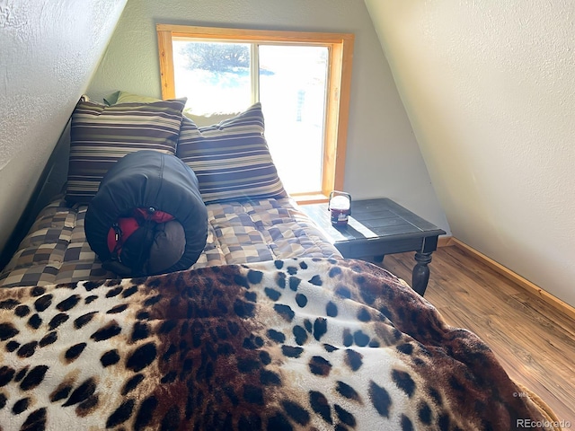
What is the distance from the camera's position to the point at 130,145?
1.86 metres

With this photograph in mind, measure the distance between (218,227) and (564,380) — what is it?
1625 millimetres

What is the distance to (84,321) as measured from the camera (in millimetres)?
967

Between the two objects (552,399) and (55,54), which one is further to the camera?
(552,399)

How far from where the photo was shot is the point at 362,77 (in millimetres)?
2535

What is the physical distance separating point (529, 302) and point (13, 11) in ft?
8.65

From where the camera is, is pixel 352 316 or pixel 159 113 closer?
pixel 352 316

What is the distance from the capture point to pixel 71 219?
5.69ft

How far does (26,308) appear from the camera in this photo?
3.33ft

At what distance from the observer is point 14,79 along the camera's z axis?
815 mm

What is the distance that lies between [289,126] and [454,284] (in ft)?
4.73

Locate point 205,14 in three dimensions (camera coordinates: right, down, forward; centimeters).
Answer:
(-44, -107, 220)

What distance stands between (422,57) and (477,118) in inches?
16.8

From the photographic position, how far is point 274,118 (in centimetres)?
264

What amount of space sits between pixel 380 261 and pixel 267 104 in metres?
1.27

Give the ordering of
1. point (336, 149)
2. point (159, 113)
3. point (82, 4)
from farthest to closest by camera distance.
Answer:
point (336, 149)
point (159, 113)
point (82, 4)

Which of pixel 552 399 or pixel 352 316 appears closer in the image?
pixel 352 316

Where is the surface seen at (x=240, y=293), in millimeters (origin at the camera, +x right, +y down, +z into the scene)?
(-125, 206, 1097)

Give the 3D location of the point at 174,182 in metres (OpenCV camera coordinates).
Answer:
(-0.35, -0.10, 1.29)

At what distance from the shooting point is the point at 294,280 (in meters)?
1.14

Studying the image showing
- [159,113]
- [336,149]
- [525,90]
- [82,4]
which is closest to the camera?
[82,4]

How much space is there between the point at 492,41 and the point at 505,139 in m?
0.48

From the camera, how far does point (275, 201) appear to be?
2021mm
